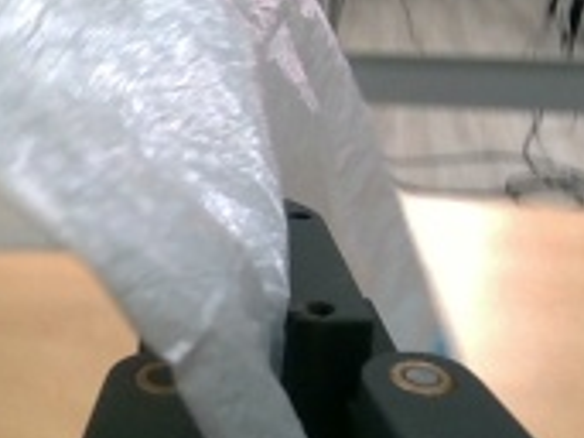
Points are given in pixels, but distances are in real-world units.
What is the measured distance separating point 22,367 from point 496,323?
26.2 cm

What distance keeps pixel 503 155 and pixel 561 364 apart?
2.041 metres

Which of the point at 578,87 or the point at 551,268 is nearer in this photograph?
the point at 551,268

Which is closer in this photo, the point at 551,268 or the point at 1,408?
the point at 1,408

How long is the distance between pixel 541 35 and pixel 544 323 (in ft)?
11.581

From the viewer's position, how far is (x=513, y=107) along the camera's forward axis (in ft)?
6.467

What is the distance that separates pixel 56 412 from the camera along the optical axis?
346mm

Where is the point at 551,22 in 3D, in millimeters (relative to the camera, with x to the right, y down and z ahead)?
(1296, -1000, 3987)

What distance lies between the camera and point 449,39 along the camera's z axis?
12.001 feet

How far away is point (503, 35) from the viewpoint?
370.2cm

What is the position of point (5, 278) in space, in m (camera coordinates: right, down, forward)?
(-0.183, 0.038, 0.454)

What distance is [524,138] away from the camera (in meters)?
2.510

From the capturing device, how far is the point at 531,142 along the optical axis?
2.466 meters

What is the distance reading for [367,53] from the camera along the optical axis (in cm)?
193.0

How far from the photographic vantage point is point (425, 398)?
7.0cm

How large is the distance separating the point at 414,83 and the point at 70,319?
1651 millimetres
